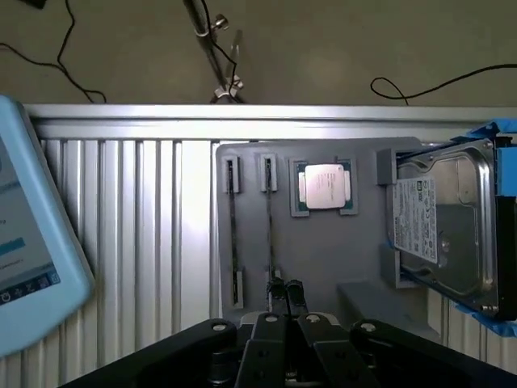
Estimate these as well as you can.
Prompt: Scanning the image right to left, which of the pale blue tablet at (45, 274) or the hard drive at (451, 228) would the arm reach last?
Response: The pale blue tablet

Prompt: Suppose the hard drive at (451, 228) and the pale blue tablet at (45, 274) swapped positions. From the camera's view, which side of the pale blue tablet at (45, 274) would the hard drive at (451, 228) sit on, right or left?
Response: Left

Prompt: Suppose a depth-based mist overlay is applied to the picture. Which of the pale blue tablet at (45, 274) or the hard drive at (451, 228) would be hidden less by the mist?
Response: The hard drive

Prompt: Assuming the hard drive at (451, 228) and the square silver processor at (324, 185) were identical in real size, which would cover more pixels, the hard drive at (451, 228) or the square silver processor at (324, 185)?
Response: The hard drive

